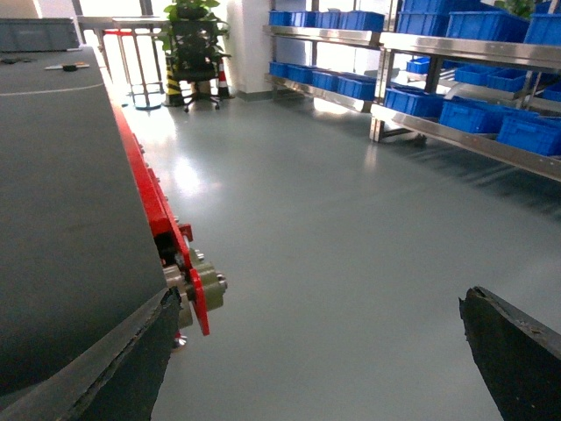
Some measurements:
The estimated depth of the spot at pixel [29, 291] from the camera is 42 cm.
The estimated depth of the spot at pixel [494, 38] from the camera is 207 cm.
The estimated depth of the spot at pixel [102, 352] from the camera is 7 cm.
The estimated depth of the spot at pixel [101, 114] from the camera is 108 cm.
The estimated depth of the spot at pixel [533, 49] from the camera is 188 cm.
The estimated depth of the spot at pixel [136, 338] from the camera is 8 cm.
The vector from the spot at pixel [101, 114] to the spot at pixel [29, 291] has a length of 83 cm.
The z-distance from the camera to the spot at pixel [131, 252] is 48 cm.
